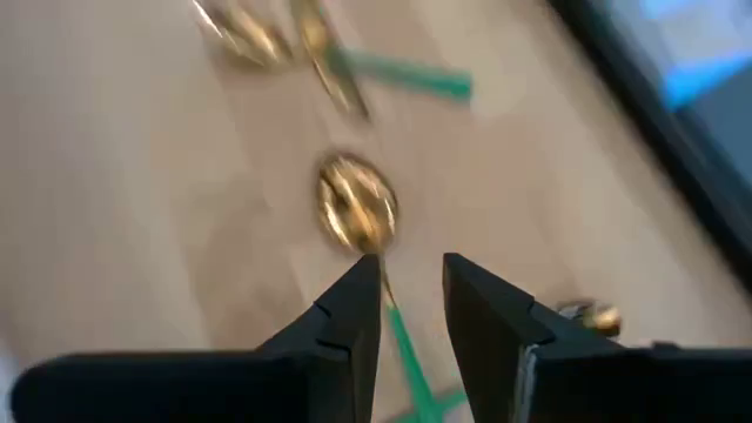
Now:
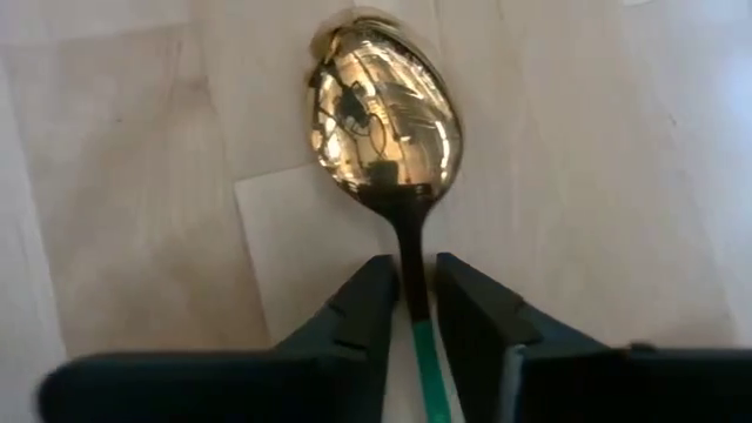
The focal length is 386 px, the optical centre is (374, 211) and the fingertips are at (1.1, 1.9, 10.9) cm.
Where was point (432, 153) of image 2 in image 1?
[382, 214]
